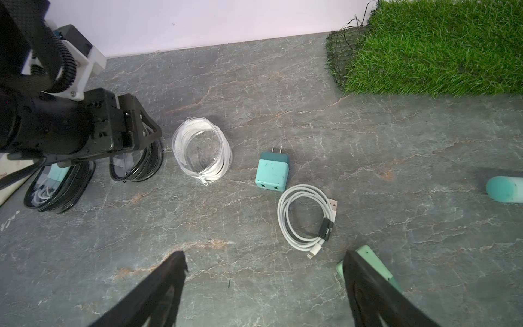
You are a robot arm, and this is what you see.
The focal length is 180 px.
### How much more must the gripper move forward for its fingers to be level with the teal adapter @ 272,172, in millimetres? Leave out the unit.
153

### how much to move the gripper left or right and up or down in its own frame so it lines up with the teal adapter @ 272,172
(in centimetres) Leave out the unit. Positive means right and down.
[1.2, 3.9]

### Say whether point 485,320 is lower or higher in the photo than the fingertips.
lower

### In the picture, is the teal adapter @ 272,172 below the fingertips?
no

